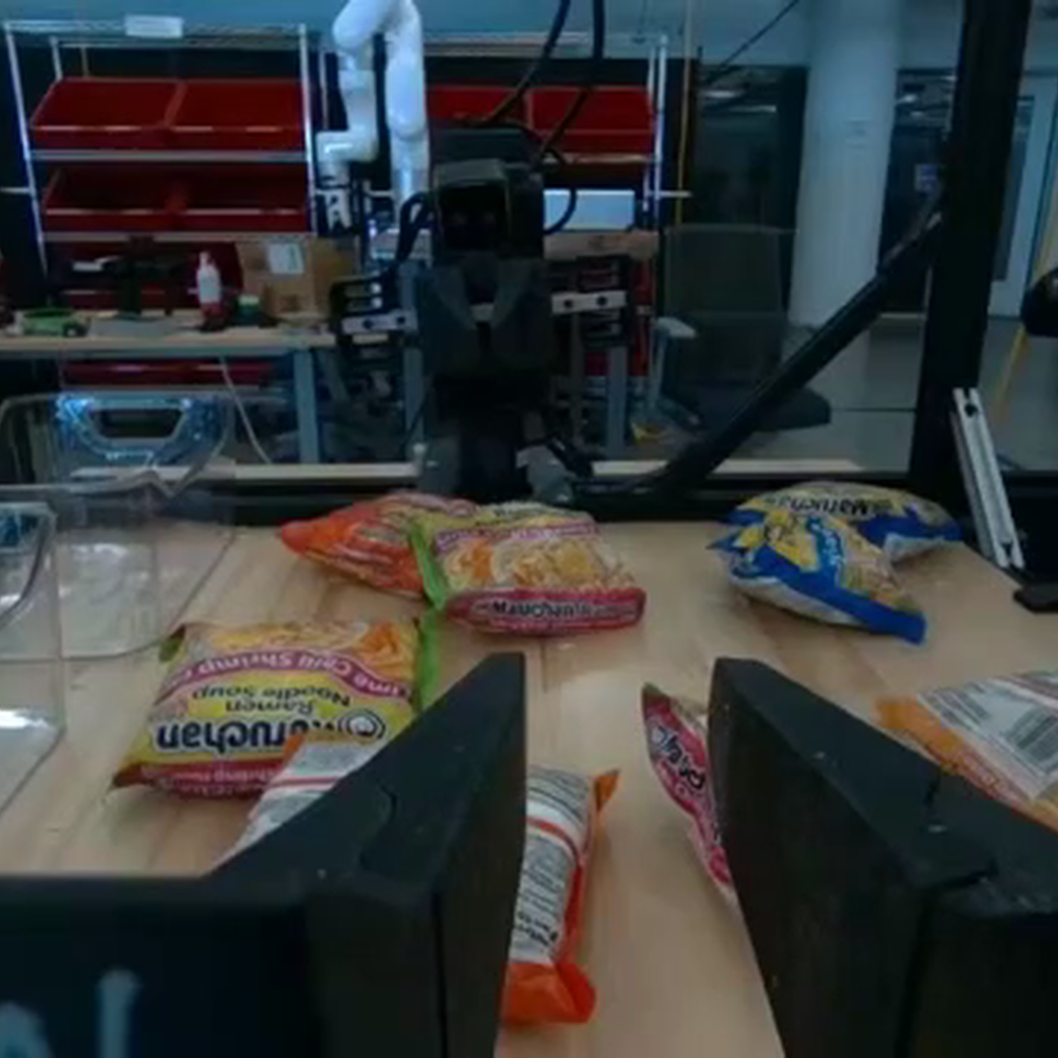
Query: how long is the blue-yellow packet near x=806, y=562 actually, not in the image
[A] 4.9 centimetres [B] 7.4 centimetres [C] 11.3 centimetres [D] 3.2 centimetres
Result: C
